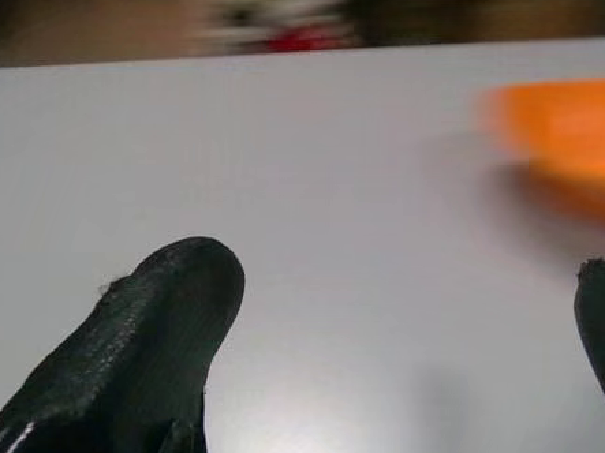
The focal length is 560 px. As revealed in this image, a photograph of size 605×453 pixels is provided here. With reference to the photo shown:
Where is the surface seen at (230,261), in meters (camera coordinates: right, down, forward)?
(-0.012, 0.006, 0.098)

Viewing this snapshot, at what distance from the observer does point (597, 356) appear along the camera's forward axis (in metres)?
0.089

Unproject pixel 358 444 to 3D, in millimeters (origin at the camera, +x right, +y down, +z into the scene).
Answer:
(22, 86, 219)

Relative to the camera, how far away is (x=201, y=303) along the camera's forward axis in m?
0.086

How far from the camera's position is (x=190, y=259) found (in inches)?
3.43

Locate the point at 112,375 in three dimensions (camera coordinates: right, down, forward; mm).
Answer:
(-21, 17, 64)

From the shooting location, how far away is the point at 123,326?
0.070 meters

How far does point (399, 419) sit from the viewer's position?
0.739 ft

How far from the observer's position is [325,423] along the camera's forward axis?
0.227 m

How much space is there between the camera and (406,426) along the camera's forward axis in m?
0.223

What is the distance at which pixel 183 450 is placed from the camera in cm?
8.0

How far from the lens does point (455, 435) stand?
21.5cm
